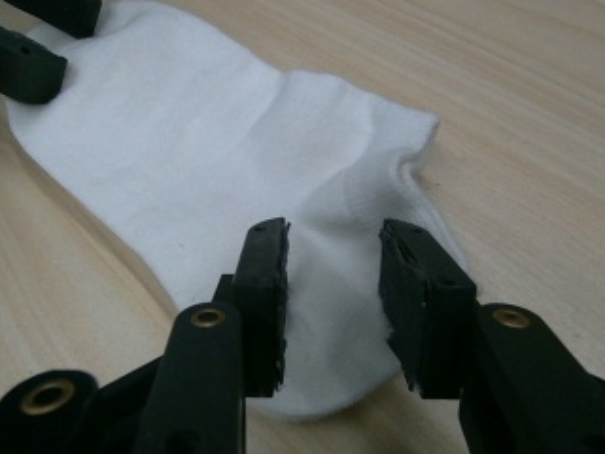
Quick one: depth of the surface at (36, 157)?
0.143m.

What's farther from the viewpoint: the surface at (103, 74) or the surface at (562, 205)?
The surface at (103, 74).

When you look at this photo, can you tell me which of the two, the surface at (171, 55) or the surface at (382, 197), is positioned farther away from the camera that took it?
The surface at (171, 55).

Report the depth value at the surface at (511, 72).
0.147m.

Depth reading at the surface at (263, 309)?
0.070m.

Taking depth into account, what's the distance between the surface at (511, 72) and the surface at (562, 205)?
0.055m.

